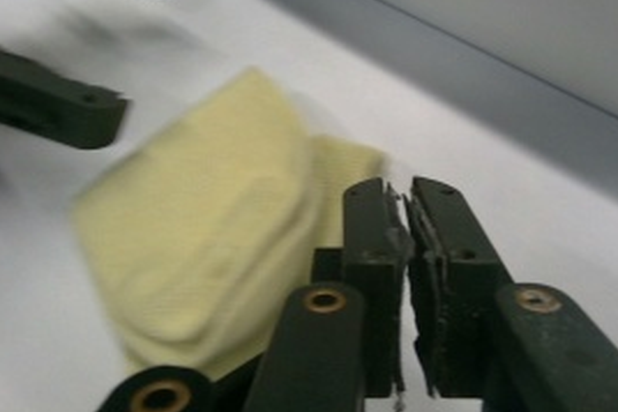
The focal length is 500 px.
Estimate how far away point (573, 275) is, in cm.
14.4
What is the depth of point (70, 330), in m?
0.161
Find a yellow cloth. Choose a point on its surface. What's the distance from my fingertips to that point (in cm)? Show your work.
Where the fingertips would meet: pixel (393, 219), depth ≈ 11.2 cm
Yellow cloth: pixel (204, 219), depth ≈ 15.2 cm
Ahead = object depth - fingertip depth = 15.2 - 11.2 = 4.0 cm
Right of the fingertips ≈ -5.4 cm
Down from the fingertips ≈ 0.2 cm
Distance = sqrt(ahead^2 + right^2 + down^2) = sqrt(4.0^2 + (-5.4)^2 + 0.2^2) = 6.7 cm
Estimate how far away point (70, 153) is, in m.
0.204
